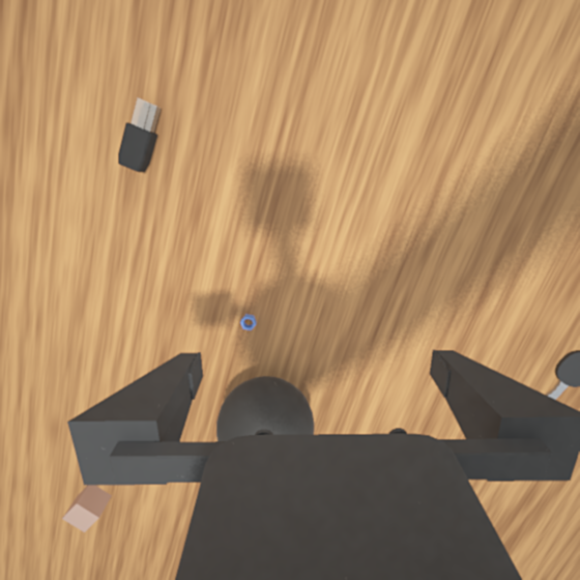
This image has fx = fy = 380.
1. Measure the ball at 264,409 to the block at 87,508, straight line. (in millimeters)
roughly 191 millimeters
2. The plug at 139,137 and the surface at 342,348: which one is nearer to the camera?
the plug at 139,137
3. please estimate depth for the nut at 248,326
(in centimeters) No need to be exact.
roughly 27 centimeters
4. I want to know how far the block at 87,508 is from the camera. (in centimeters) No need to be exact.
roughly 30 centimeters
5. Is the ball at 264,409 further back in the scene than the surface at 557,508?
no
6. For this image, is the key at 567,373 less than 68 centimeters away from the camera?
yes
